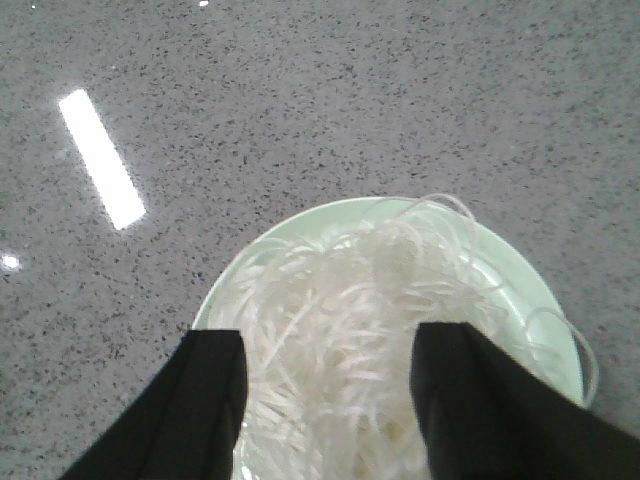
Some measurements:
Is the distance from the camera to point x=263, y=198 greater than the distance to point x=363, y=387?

yes

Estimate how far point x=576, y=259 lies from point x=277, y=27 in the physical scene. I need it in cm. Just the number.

26.0

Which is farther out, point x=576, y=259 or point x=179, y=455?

point x=576, y=259

